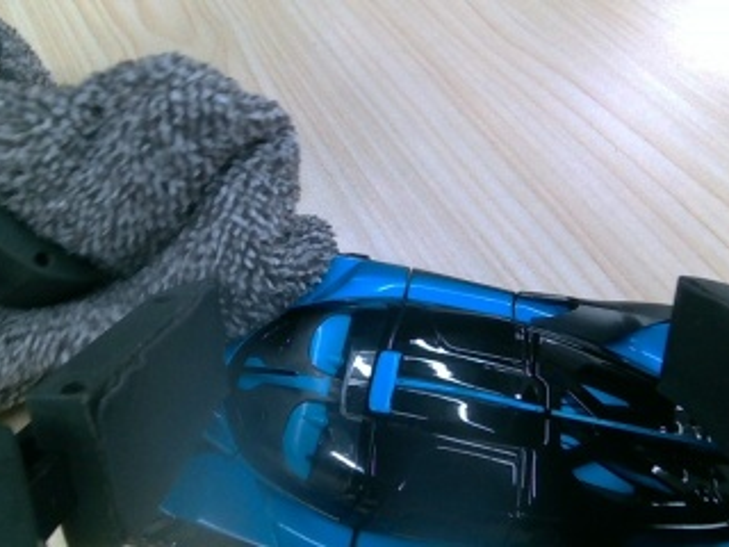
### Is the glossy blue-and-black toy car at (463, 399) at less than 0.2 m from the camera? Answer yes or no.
Yes.

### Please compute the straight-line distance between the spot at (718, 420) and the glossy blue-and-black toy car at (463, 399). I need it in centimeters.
The distance is about 4.0 cm.

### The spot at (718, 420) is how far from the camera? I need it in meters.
The spot at (718, 420) sits about 0.071 m away.

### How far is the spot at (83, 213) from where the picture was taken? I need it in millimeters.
Its depth is about 97 mm.

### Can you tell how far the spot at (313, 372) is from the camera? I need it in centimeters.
Close to 9.7 cm.

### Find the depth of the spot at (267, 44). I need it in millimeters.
192 mm or so.

